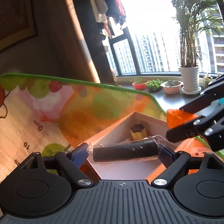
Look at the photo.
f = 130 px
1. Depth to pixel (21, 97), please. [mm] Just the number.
389
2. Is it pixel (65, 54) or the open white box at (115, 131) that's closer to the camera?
open white box at (115, 131)
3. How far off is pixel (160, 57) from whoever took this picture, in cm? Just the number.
231.8
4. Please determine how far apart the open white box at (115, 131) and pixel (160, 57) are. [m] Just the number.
2.480
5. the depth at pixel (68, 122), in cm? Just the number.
42.9
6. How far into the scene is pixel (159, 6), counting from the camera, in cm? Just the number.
163.0
